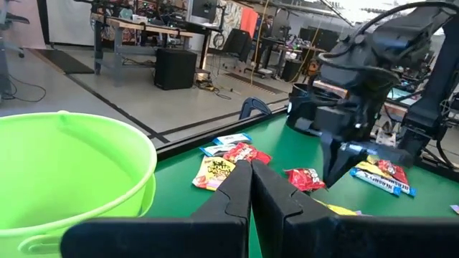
> Estimate the left/right move needed to align the gripper with the green bucket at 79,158.
17.2 cm to the left
> In order to align with the yellow packet at 216,168, should the arm translate left or right?
left
> How far does the arm still need to advance before the fingertips are even with the green bucket?
about 12.3 cm
